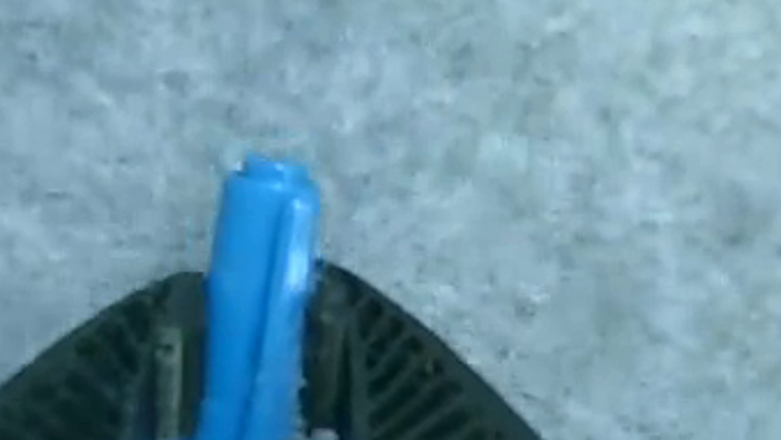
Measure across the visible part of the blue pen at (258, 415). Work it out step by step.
Physical size: about 1.2 cm
Endpoints: (200, 406), (295, 422)
Size in the image = sqrt((295 - 200)^2 + (422 - 406)^2) = 96 px
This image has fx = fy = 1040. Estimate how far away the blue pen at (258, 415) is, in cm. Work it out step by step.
Distance = focal length * physical size / size in the image = 1040 * 1.2 / 96 = 13.0 cm
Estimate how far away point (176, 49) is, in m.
0.142
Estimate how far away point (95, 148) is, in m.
0.145
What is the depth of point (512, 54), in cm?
13.7
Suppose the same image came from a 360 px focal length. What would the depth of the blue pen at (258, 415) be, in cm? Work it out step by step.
Distance = focal length * physical size / size in the image = 360 * 1.2 / 96 = 4.5 cm
